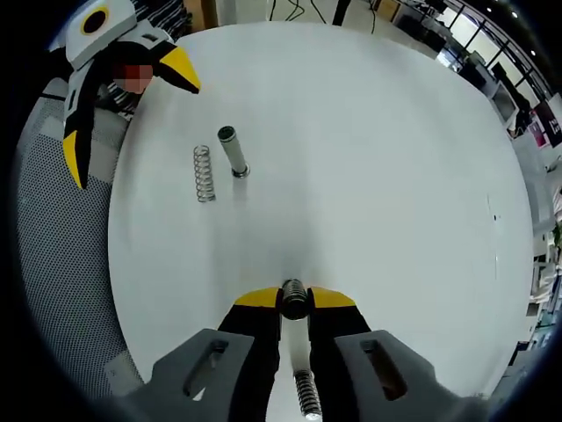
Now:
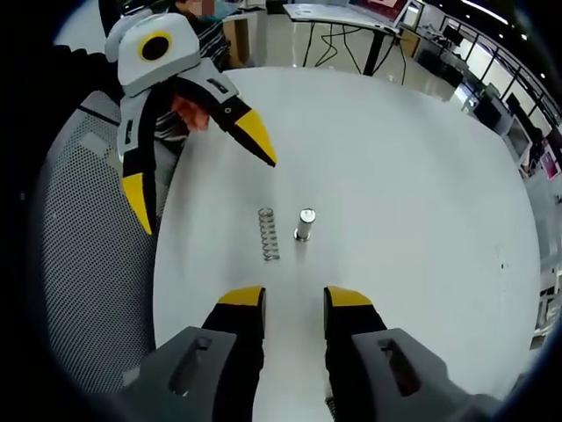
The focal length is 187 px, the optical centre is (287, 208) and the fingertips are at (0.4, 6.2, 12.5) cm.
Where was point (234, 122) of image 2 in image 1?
[158, 61]
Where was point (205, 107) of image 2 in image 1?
[139, 60]
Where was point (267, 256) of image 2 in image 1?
[203, 197]
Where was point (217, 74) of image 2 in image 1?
[152, 29]
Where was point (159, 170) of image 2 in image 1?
[104, 133]
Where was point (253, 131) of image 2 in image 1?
[177, 65]
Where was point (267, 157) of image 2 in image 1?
[190, 85]
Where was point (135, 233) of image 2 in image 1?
[92, 209]
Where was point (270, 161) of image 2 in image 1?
[194, 88]
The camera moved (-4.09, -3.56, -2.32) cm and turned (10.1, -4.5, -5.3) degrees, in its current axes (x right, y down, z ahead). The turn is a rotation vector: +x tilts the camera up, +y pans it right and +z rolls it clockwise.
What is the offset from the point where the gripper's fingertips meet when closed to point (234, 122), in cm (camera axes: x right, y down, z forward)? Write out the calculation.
In image 1: (158, 61)
Lens distortion: too large to triangulate
Depth by eye ≈ 13.1 cm
Right of the camera ≈ -4.2 cm
Down from the camera ≈ -6.7 cm
From the fingertips = (right, down, depth) - fingertips = (-4.2, -6.7, 13.1) - (0.4, 6.2, 12.5) = (-4.6, -12.9, 0.6) cm
Between the fingers? no
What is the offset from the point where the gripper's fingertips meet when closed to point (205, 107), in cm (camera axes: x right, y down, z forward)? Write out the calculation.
In image 1: (139, 60)
Lens distortion: too large to triangulate
Depth by eye ≈ 14.0 cm
Right of the camera ≈ -7.6 cm
Down from the camera ≈ -9.2 cm
From the fingertips = (right, down, depth) - fingertips = (-7.6, -9.2, 14.0) - (0.4, 6.2, 12.5) = (-8.0, -15.4, 1.5) cm
Between the fingers? no
